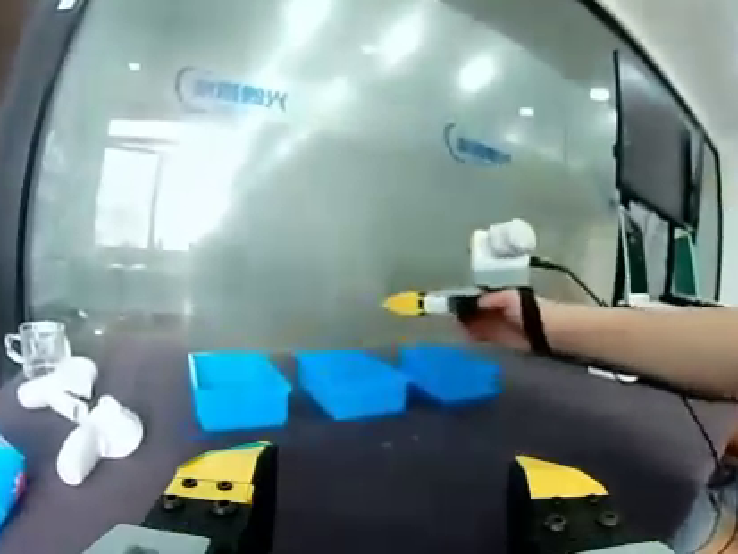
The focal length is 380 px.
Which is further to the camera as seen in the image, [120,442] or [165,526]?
[120,442]

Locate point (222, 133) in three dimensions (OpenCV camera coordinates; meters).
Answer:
(-0.290, -0.282, 0.668)

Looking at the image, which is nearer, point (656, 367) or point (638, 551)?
point (638, 551)

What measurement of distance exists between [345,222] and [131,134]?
0.49m

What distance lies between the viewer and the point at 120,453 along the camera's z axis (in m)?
0.29

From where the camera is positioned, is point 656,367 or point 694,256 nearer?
point 656,367

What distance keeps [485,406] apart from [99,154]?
0.82 metres

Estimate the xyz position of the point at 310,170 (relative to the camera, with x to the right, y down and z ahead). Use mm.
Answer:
(-123, -220, 757)

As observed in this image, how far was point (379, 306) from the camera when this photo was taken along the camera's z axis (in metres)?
0.86

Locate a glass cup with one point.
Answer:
(36, 347)

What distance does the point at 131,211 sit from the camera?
607mm

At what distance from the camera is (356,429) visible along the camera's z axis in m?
0.44

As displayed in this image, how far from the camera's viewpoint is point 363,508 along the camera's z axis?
277mm

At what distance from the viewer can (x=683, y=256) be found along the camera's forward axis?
1.08 metres

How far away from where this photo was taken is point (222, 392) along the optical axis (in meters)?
0.39

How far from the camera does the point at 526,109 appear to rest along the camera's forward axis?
1.03m

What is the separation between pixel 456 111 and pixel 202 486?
100.0cm

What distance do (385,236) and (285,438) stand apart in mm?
547
